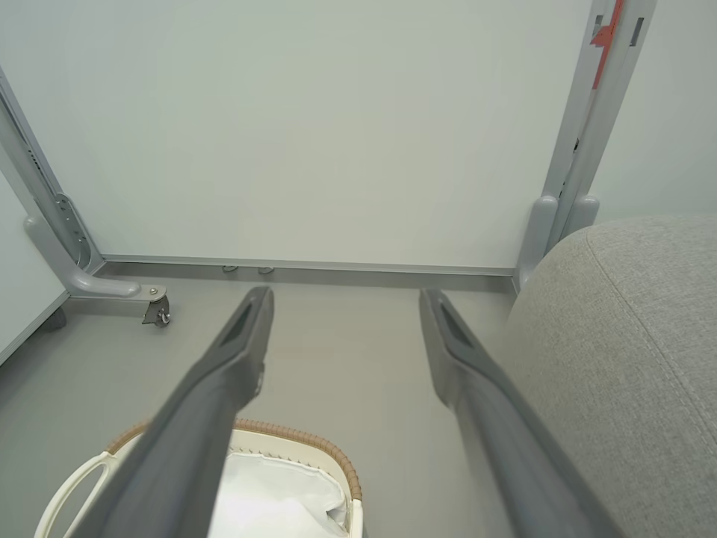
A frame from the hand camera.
Report the depth value at point x=129, y=409. (in centimeters) Leave out the unit.

61.4

Need depth of the seat @ x=641, y=359 from the camera. (in centimeters) Leave out the unit.

27.3

Say which is nearer to the lens: point x=25, y=25 or point x=709, y=315.

point x=709, y=315

